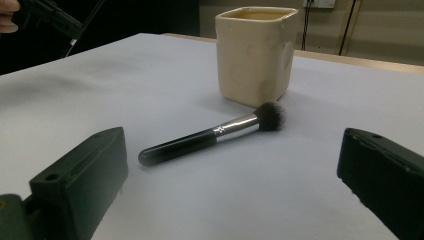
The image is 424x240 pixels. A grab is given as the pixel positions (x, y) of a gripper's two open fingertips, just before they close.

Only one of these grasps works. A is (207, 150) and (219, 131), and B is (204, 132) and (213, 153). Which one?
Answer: B

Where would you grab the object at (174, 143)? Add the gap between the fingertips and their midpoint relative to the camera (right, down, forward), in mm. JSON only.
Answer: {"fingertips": [[217, 123], [237, 149]], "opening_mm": 49, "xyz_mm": [16, 18, 238]}

